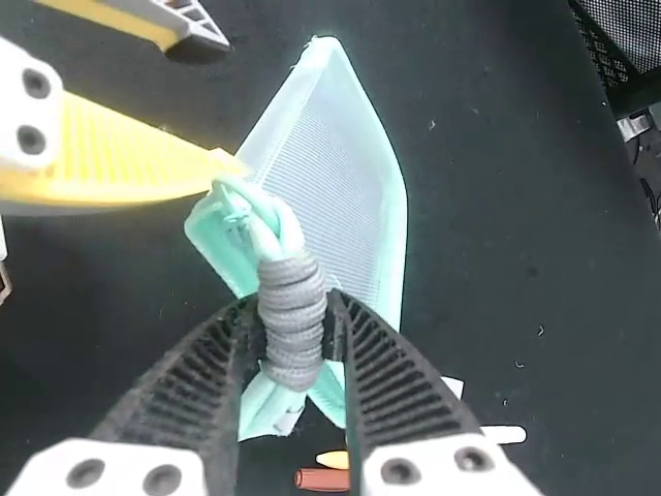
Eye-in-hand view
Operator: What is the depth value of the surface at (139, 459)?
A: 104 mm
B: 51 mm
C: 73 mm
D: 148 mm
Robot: C: 73 mm
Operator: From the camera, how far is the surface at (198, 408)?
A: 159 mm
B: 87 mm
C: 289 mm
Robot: B: 87 mm
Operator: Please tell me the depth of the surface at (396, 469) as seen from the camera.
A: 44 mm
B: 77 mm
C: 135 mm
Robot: B: 77 mm
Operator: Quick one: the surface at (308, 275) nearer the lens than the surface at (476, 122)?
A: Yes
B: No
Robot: A: Yes
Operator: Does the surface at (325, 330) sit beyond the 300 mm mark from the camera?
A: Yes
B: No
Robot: B: No
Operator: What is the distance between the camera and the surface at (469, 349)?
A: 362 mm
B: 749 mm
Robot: A: 362 mm
